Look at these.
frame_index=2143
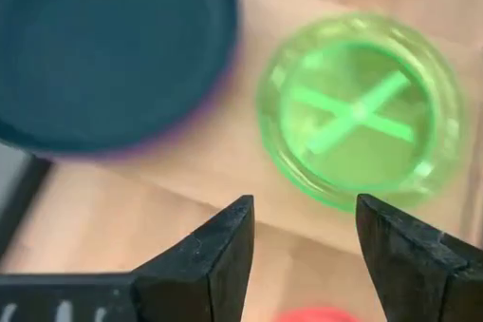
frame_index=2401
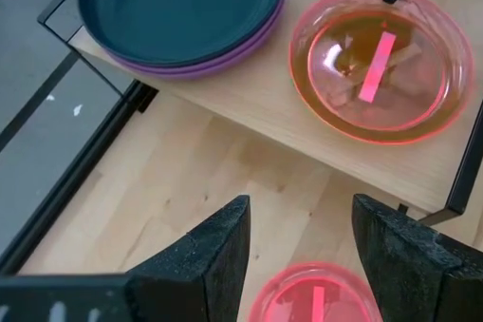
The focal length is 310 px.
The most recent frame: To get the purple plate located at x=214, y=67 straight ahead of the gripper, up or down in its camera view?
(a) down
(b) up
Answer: b
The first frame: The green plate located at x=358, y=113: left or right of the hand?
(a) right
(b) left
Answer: a
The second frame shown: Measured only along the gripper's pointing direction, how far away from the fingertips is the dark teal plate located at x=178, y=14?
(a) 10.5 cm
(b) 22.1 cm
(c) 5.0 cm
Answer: b
